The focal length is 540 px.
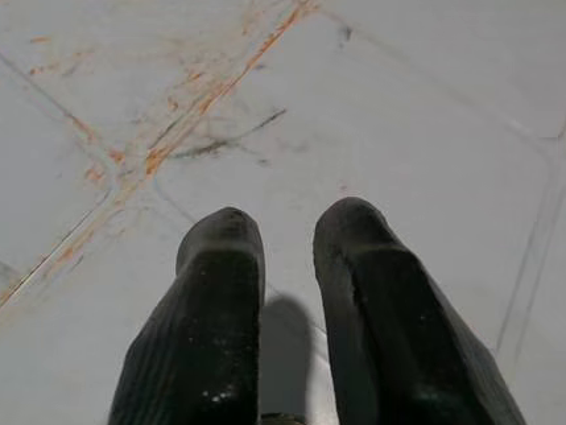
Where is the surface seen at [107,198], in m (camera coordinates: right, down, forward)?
(-0.047, -0.004, 0.138)

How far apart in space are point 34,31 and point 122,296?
3.80 inches

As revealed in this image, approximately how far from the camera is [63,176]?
0.138m

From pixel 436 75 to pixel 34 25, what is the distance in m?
0.137

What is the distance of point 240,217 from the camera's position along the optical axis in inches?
4.15

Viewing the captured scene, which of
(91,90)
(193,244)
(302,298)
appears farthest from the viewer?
(91,90)

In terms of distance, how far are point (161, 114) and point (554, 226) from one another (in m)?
0.122

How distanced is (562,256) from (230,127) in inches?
4.08

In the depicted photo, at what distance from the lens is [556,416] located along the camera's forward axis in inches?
5.23

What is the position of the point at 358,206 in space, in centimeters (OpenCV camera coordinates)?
(1.4, -0.1, 10.2)

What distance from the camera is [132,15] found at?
17.5cm

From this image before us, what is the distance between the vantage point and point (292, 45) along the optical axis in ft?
0.599

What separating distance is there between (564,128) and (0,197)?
0.592 ft

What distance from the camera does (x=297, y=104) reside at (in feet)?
0.555

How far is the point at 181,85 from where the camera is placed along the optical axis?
164 millimetres

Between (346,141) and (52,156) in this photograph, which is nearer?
(52,156)

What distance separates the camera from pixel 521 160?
0.579 feet

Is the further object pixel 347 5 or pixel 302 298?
pixel 347 5

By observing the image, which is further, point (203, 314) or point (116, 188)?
point (116, 188)

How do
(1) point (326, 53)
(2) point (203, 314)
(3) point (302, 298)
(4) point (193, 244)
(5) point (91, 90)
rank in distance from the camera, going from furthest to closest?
(1) point (326, 53)
(5) point (91, 90)
(3) point (302, 298)
(4) point (193, 244)
(2) point (203, 314)

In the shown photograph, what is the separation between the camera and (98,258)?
0.128m

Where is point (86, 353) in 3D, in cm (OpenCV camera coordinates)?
(-4.4, 3.1, 11.6)

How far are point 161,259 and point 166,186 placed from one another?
0.87 inches
